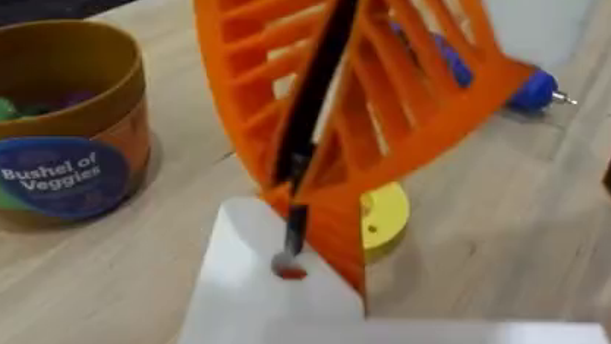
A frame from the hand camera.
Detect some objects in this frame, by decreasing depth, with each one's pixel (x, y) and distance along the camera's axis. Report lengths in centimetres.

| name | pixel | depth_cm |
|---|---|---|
| blue screwdriver | [539, 91] | 50.3 |
| yellow round object | [384, 211] | 38.3 |

